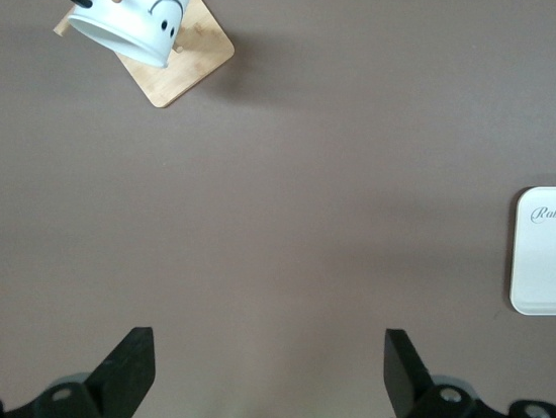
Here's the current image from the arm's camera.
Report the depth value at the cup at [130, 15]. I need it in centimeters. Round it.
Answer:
35
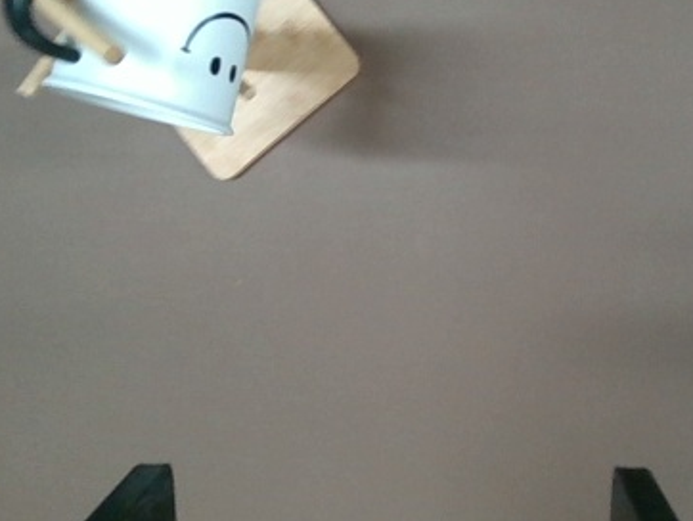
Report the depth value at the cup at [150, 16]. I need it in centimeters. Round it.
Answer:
36
